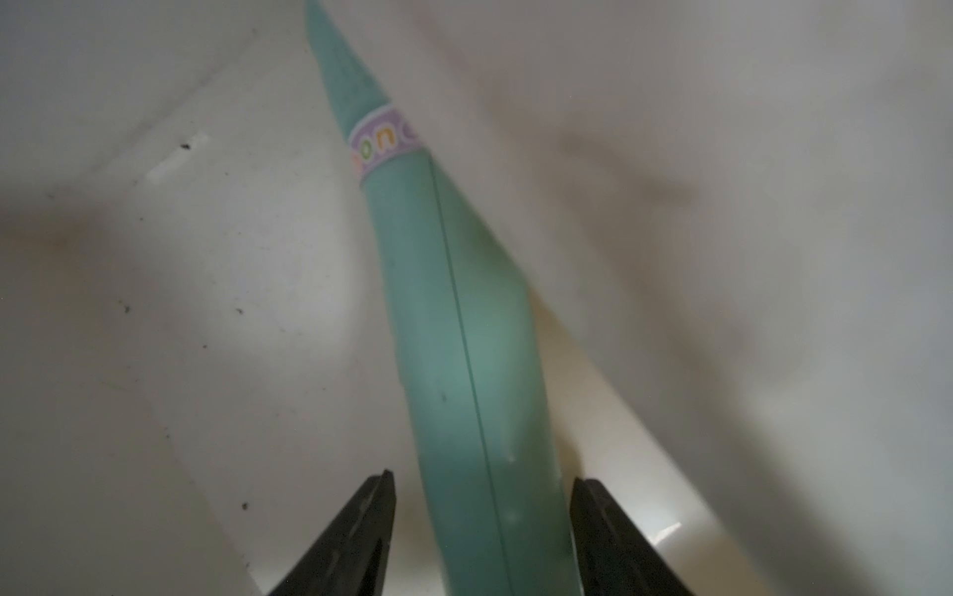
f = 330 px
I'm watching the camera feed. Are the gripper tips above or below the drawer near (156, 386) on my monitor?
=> below
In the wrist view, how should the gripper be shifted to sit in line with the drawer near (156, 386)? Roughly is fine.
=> left: 105 millimetres, up: 17 millimetres
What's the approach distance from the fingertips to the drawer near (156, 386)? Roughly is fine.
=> roughly 23 millimetres
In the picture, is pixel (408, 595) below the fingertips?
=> yes
